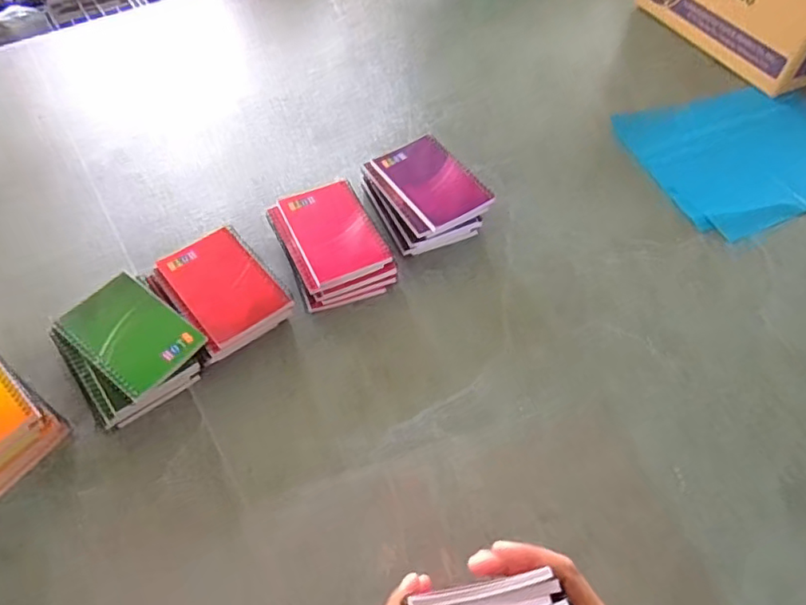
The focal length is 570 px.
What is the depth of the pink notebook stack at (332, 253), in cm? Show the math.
Edge pixels: (309, 189), (358, 301)
Physical span ≈ 12.9 cm
Apparent span = √((358 − 309)² + (301 − 189)²) = 122 px
Depth = focal length × physical span / apparent span = 570 × 12.9 / 122 = 60.3 cm
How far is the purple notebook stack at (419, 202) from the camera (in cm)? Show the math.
Edge pixels: (401, 147), (457, 242)
Physical span ≈ 12.4 cm
Apparent span = √((457 − 401)² + (242 − 147)²) = 110 px
Depth = focal length × physical span / apparent span = 570 × 12.4 / 110 = 64.3 cm
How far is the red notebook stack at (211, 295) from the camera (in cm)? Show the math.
Edge pixels: (184, 246), (255, 340)
Physical span ≈ 11.7 cm
Apparent span = √((255 − 184)² + (340 − 246)²) = 118 px
Depth = focal length × physical span / apparent span = 570 × 11.7 / 118 = 56.5 cm
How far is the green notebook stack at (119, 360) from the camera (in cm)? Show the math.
Edge pixels: (89, 405), (205, 335)
Physical span ≈ 12.7 cm
Apparent span = √((205 − 89)² + (405 − 335)²) = 135 px
Depth = focal length × physical span / apparent span = 570 × 12.7 / 135 = 53.6 cm
